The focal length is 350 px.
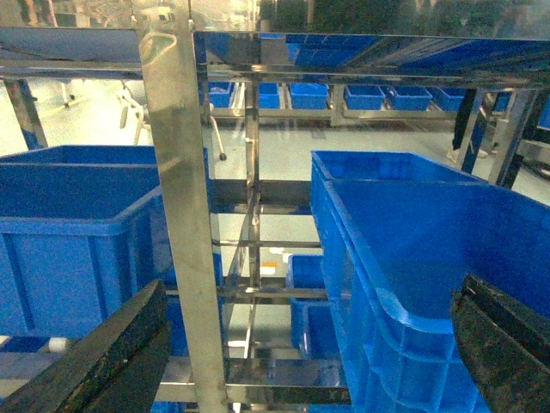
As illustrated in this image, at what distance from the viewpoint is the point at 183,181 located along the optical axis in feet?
0.93

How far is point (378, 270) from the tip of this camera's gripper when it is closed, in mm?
233

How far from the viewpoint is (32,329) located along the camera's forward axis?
0.46m

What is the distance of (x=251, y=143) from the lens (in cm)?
102.9

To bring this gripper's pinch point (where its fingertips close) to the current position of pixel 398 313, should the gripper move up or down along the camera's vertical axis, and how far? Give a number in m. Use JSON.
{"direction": "down", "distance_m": 0.050}

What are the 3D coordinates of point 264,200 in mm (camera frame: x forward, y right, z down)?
(1162, -60, -49)

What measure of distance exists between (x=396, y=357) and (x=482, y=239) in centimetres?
50.5

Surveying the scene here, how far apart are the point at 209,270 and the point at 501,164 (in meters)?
1.01

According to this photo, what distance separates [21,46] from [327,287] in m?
0.52

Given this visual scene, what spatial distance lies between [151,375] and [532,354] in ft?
0.30

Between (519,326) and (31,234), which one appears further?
(31,234)

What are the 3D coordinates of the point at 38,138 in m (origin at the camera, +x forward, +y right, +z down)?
(1.034, -0.729, -0.227)

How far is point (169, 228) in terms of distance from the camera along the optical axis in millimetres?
302

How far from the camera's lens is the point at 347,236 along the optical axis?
419 mm

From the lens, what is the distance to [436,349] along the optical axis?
0.25 m

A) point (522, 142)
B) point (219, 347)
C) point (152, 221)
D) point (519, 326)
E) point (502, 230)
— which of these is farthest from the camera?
point (522, 142)

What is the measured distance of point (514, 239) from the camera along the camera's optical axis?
58.9 centimetres

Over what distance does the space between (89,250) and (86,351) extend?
1.274 ft

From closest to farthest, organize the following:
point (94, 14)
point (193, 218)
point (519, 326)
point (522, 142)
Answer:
point (519, 326)
point (94, 14)
point (193, 218)
point (522, 142)

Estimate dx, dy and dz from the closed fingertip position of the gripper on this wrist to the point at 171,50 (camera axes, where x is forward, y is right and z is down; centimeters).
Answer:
(13.4, -8.4, -13.4)

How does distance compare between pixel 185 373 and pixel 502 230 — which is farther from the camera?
pixel 502 230

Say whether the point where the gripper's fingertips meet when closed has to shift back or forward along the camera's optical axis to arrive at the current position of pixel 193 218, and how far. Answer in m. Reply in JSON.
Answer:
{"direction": "forward", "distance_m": 0.198}

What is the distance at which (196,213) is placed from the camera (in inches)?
11.65

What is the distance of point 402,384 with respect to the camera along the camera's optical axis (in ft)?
0.87

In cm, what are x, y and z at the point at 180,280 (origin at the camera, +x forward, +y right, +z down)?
(33.2, -9.7, 6.3)

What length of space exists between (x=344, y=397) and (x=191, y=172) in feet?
1.07

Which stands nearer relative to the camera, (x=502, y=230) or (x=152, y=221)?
(x=152, y=221)
